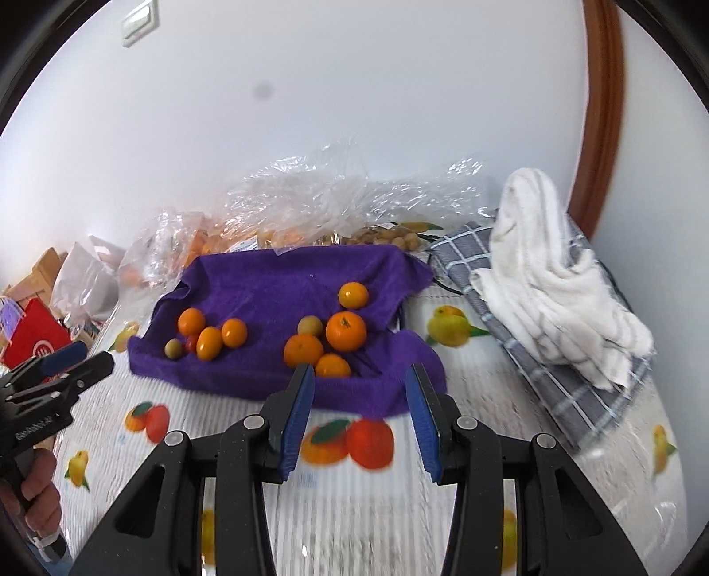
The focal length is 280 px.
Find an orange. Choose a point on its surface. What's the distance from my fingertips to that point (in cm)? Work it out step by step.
Where the fingertips would meet: pixel (361, 377), depth ≈ 12.9 cm
Orange: pixel (345, 331), depth ≈ 26.5 cm
Ahead = object depth - fingertip depth = 26.5 - 12.9 = 13.6 cm
Right of the fingertips ≈ -1.4 cm
Down from the fingertips ≈ -0.8 cm
Straight-line distance = sqrt(ahead^2 + right^2 + down^2) = sqrt(13.6^2 + (-1.4)^2 + (-0.8)^2) = 13.7 cm
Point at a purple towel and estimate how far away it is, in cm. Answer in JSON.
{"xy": [269, 290], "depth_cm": 36.6}
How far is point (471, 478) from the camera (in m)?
0.053
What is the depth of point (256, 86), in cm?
30.5
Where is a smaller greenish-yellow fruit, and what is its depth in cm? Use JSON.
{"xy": [311, 324], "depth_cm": 29.1}
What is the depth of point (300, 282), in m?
0.371
